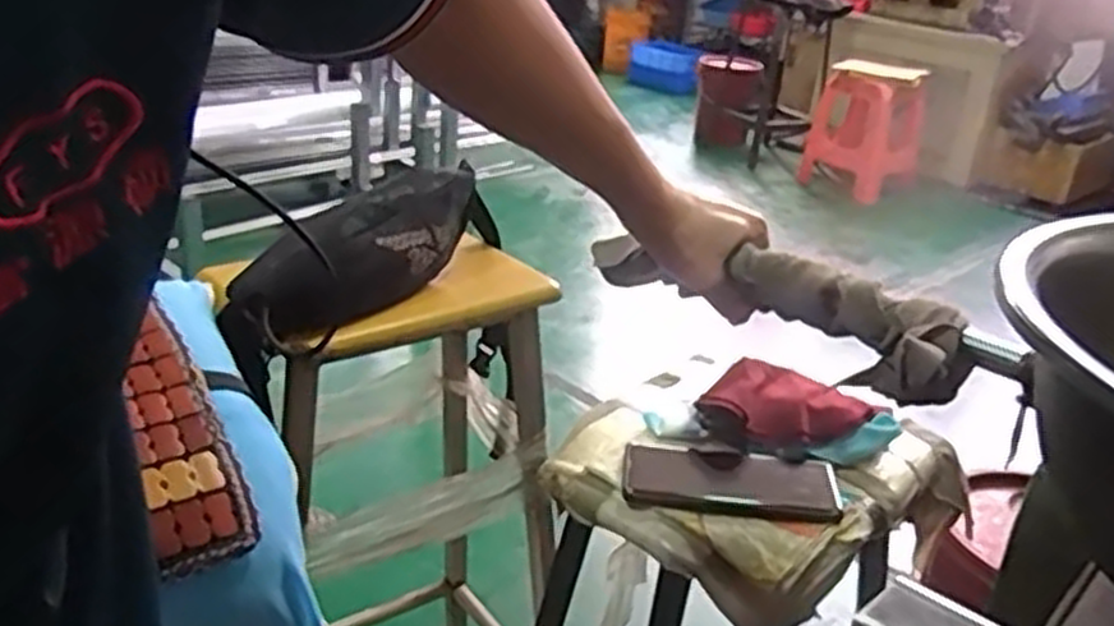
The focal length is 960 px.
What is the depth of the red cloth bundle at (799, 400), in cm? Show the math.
Edges: (695, 403), (884, 409)
Real size ≈ 15.9 cm
Size in pixels = √((884 - 695)² + (409 - 403)²) = 189 px
Depth = focal length · real size / size in pixels = 960 · 15.9 / 189 = 80.8 cm
